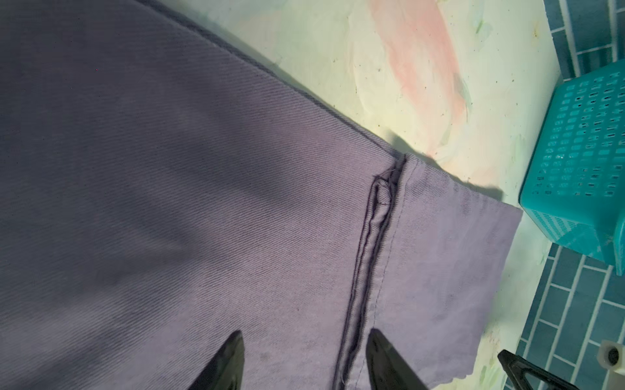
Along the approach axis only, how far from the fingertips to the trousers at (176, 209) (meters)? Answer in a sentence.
Looking down the gripper's axis, the fingertips are behind the trousers at (176, 209) by 0.038 meters.

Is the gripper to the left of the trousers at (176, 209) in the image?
No.

